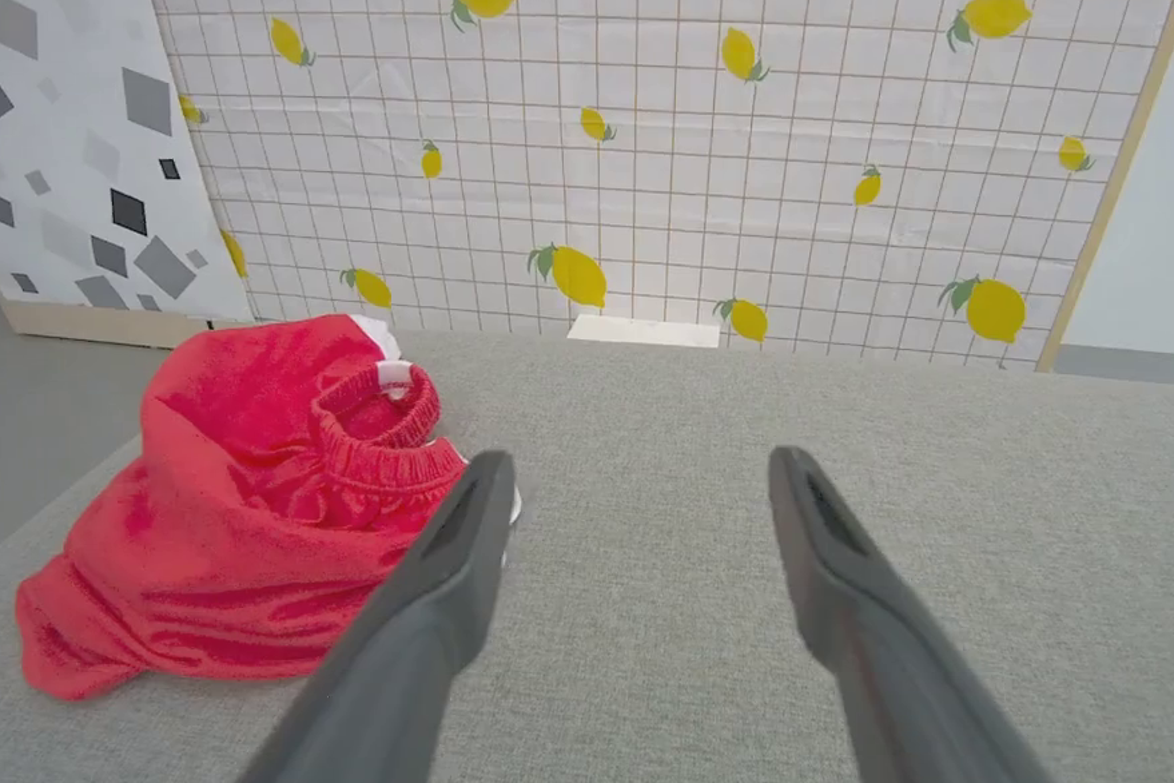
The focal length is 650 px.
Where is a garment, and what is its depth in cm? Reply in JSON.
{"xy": [231, 549], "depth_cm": 21.3}
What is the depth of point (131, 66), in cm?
88.5
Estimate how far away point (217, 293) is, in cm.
108.9
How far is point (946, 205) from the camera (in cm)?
82.1
